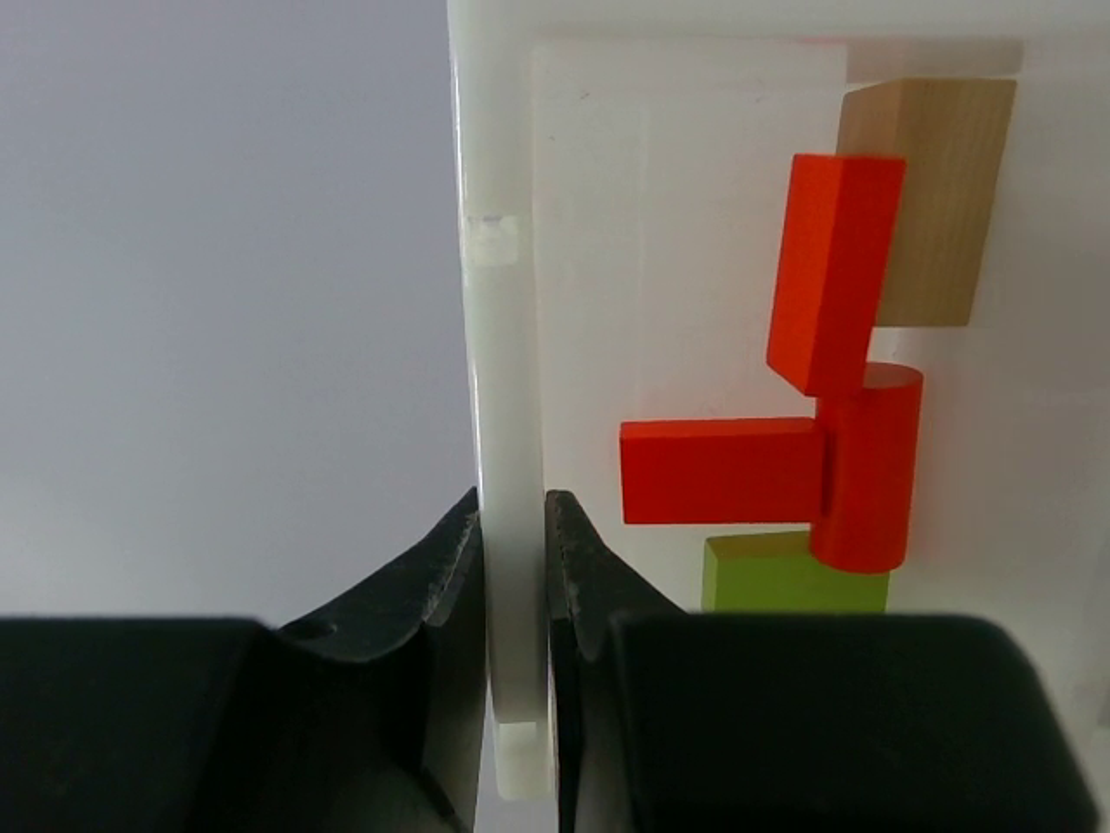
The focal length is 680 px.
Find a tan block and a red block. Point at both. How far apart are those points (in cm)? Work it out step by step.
Tan block: pixel (942, 122), depth ≈ 15.2 cm
Red block: pixel (699, 469), depth ≈ 17.3 cm
Offset in the image plane ≈ 9.5 cm
Depth offset = 17.3 - 15.2 = 2.1 cm
Total distance = √(offset in the image plane² + depth offset²) = √(9.5² + 2.1²) = 9.7 cm
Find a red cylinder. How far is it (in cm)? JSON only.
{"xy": [861, 533], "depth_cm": 17.2}
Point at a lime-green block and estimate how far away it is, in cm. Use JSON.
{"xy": [769, 571], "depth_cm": 18.4}
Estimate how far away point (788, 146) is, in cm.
17.3
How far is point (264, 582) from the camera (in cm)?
45.2
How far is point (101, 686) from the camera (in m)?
0.03
